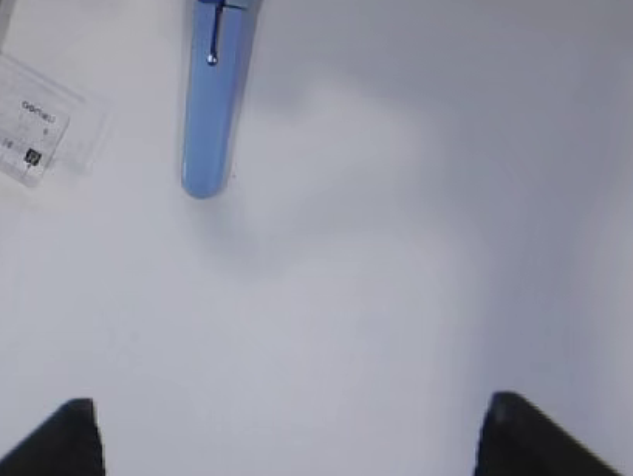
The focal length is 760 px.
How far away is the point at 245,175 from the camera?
286mm

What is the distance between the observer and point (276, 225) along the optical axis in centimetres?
28.9

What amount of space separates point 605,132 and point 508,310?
7.3cm

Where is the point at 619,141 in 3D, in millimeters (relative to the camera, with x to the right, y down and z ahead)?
(108, -34, 276)

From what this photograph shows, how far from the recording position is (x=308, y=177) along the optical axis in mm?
285

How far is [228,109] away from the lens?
10.92 inches

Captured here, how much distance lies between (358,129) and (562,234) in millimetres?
85

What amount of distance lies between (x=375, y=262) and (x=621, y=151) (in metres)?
0.096

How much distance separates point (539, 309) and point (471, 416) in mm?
50

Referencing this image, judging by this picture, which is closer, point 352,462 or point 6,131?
point 6,131

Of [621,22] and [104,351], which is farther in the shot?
[104,351]

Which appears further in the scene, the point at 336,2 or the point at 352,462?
the point at 352,462

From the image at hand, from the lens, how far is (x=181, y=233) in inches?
11.48

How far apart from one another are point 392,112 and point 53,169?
0.428 ft

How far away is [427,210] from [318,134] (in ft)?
0.163

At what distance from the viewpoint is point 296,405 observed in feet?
0.988

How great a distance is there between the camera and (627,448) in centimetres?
29.7

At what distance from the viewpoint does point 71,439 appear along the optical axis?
0.100 m

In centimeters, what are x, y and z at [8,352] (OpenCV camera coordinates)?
(-12.5, 4.6, 30.4)

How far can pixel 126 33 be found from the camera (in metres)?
0.279

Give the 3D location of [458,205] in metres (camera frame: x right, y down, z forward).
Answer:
(0.053, -0.012, 0.284)
